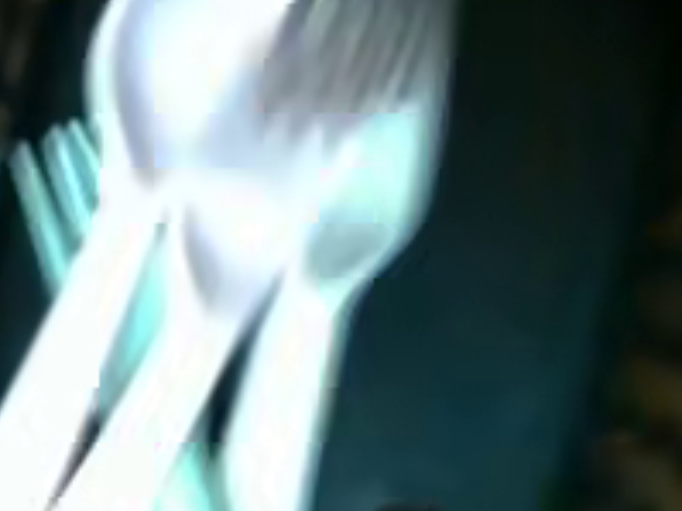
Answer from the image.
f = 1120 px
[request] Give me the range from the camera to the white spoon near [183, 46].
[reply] Depth: 18.6 centimeters.
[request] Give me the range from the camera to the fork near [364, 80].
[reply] Depth: 19.3 centimeters.
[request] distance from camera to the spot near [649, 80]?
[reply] Roughly 19.7 centimeters.
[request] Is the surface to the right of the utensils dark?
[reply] Yes, the surface to the right of the utensils is dark.
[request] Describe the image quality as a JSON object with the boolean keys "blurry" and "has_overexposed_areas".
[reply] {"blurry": true, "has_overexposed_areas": true}
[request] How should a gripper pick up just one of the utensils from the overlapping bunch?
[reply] Grip a single handle gently and lift it slowly so the others don't come along with it.
